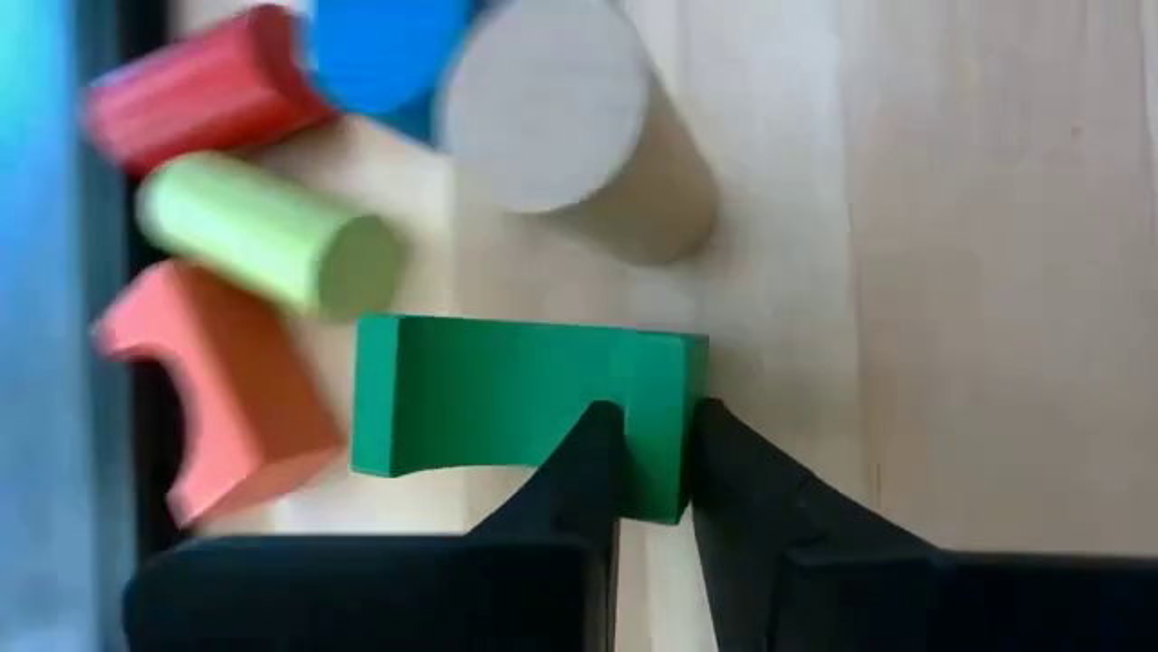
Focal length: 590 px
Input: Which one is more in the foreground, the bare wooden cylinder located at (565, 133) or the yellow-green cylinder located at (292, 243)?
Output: the bare wooden cylinder
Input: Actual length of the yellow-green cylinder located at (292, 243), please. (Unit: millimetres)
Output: 69mm
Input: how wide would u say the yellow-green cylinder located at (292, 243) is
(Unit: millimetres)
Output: 28mm
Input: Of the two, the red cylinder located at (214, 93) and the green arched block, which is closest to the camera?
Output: the green arched block
